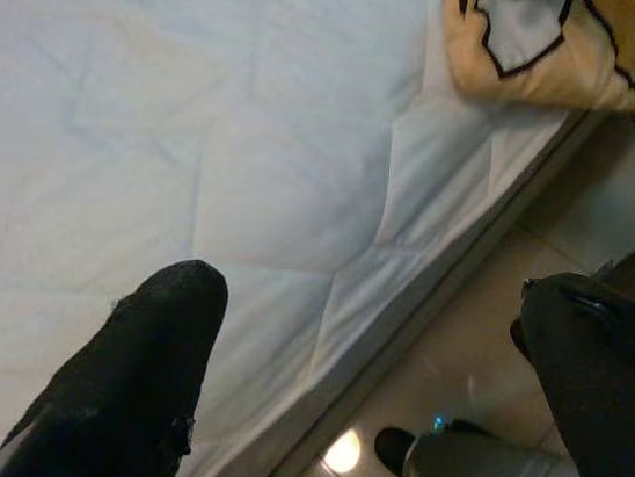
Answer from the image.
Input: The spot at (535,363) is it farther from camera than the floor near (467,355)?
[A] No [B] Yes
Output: A
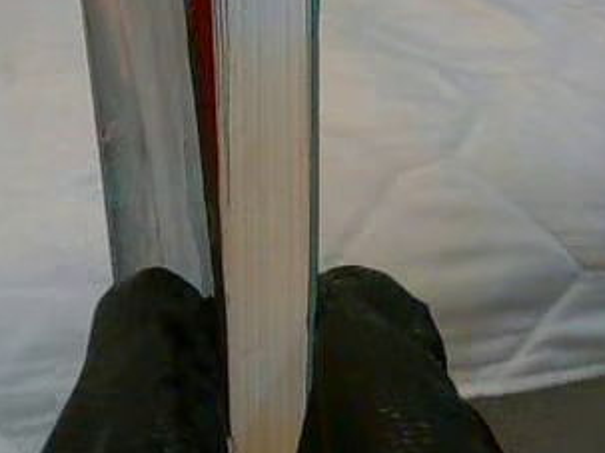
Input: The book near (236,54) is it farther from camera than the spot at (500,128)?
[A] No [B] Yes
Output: A
